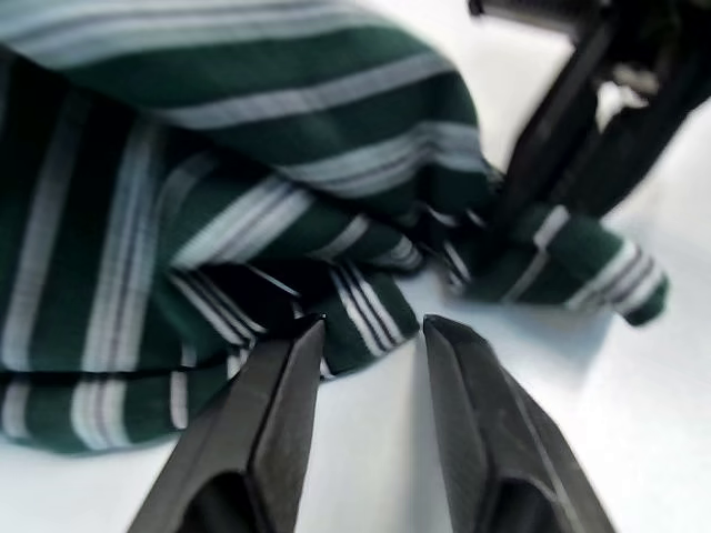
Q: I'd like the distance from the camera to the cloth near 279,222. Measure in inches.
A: 3.2 inches.
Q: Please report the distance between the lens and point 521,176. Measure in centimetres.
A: 9.2 centimetres.
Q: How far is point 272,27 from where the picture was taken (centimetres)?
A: 6.5 centimetres.
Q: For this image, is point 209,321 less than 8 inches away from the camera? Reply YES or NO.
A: YES.
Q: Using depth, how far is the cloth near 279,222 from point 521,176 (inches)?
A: 2.6 inches.
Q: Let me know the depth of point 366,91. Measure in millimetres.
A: 76 millimetres.
